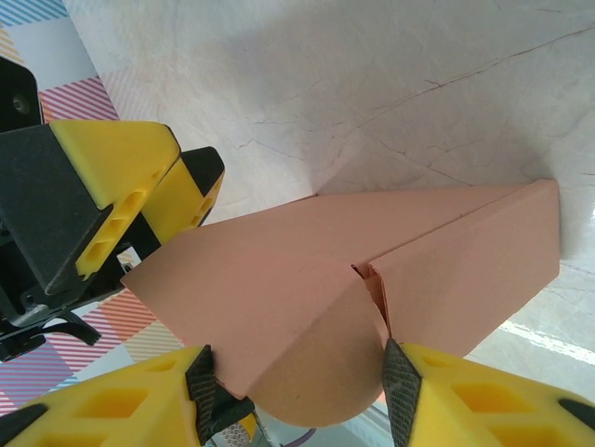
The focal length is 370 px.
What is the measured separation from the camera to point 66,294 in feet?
0.448

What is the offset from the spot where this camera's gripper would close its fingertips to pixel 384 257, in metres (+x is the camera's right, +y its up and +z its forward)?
(0.023, 0.026, 0.007)

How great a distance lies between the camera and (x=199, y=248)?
0.161 metres

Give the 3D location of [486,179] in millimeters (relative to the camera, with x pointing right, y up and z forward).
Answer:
(85, 20, 160)

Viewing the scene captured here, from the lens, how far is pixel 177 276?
14.4 cm

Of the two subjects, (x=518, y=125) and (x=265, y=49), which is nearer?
(x=518, y=125)

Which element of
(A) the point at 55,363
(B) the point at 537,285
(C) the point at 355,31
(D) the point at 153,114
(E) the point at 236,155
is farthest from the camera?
(A) the point at 55,363

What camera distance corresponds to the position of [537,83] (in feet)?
0.420

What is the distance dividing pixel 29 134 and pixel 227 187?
0.255 m

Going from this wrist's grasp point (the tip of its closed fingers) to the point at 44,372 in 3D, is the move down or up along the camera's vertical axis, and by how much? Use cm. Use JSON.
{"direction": "down", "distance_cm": 20.3}

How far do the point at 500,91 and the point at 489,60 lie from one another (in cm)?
1.3

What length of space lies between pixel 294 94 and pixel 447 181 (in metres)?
0.109

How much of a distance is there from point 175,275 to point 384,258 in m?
0.086

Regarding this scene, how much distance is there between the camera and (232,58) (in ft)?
0.851

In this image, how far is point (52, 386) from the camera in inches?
23.44

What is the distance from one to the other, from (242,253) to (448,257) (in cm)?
7.0

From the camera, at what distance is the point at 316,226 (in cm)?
15.3

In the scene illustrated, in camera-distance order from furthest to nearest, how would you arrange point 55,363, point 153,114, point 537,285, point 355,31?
point 55,363
point 153,114
point 355,31
point 537,285

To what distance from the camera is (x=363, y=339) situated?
94 millimetres

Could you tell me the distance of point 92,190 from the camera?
122mm

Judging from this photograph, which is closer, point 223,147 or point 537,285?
point 537,285

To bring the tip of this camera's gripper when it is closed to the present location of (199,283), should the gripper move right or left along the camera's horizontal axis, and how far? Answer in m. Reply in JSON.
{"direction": "left", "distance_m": 0.035}

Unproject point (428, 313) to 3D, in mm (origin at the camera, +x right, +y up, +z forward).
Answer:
(40, -26, 107)

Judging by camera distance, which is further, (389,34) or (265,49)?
(265,49)

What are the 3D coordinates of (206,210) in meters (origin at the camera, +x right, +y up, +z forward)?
(-0.052, 0.008, 0.219)

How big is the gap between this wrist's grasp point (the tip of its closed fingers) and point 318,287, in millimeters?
20

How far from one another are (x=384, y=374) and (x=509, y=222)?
0.072 metres
